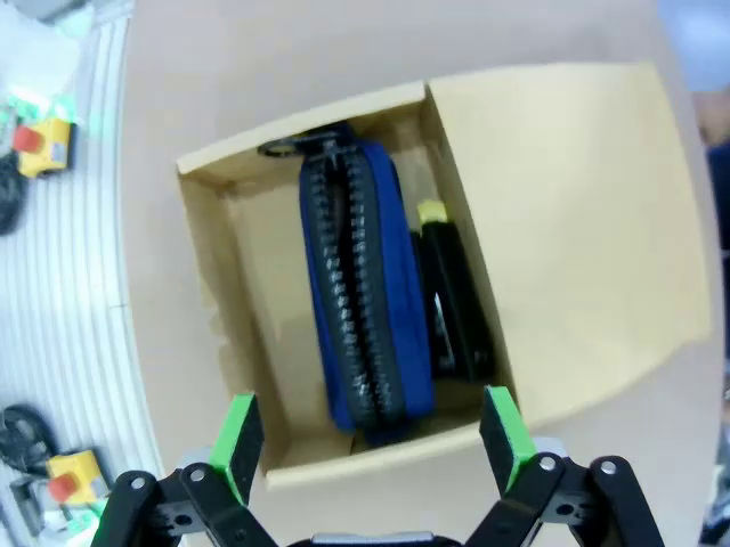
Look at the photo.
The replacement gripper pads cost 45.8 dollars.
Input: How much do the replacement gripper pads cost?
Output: 45.8 dollars
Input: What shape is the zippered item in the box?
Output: It is long and narrow, roughly a rounded rectangle.
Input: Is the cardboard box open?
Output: Yes, it is open.
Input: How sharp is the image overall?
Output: The image is somewhat soft and blurry, especially toward the edges.
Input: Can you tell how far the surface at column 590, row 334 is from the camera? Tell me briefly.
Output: It's roughly 0.249 metres from the lens.
